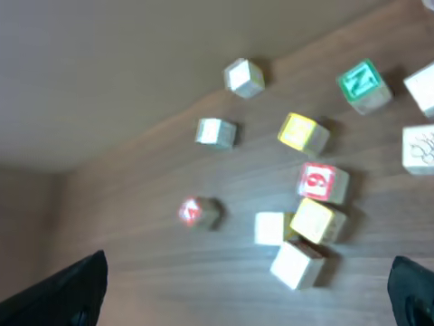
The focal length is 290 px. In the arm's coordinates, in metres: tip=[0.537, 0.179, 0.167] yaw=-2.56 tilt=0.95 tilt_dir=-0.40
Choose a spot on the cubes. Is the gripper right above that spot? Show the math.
Cubes: at (297, 133)
Going straight down, the gripper lands at: (390, 262)
Gap right in the picture ≈ -0.060 m
Gap up in the picture ≈ 0.115 m
Picture right, in the arm's axes = (cos(yaw), sin(yaw)) = (cos(-2.56), sin(-2.56)) = (-0.836, -0.549)
Picture up, in the arm's axes = (-sin(yaw), cos(yaw)) = (0.549, -0.836)
Move = gap right × picture right + gap up × picture up = -0.060 × (-0.836, -0.549) + 0.115 × (0.549, -0.836) = (0.113, -0.063) m
New position = tip + move = (0.537, 0.179) + (0.113, -0.063) = (0.650, 0.116) m
Distance to move = √(0.113² + (-0.063)²) = 0.129 m
Lined up (within 0.02 m)? 0.129 ≥ 0.02, so no
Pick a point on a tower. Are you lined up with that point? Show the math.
Tower: at (324, 181)
Going straight down, the gripper lands at: (390, 262)
Gap right in the picture ≈ -0.037 m
Gap up in the picture ≈ 0.065 m
Picture right, in the arm's axes = (cos(yaw), sin(yaw)) = (cos(-2.56), sin(-2.56)) = (-0.836, -0.549)
Picture up, in the arm's axes = (-sin(yaw), cos(yaw)) = (0.549, -0.836)
Move = gap right × picture right + gap up × picture up = -0.037 × (-0.836, -0.549) + 0.065 × (0.549, -0.836) = (0.067, -0.034) m
New position = tip + move = (0.537, 0.179) + (0.067, -0.034) = (0.604, 0.145) m
Distance to move = √(0.067² + (-0.034)²) = 0.075 m
Lined up (within 0.02 m)? 0.075 ≥ 0.02, so no
